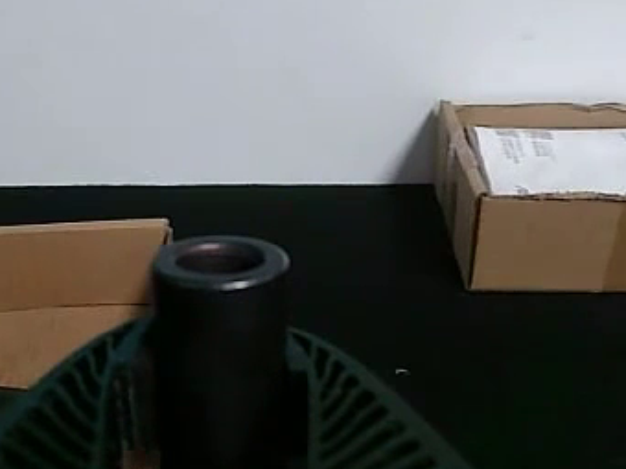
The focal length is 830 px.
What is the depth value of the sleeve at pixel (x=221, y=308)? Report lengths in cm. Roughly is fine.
11 centimeters
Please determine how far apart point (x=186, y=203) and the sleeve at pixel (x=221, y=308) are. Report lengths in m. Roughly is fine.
0.36 meters
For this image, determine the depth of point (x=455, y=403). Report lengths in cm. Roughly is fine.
34 centimeters
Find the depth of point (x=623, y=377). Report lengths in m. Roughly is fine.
0.35 meters
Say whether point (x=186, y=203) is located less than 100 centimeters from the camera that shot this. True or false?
True
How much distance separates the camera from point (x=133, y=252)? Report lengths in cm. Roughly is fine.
36 centimeters
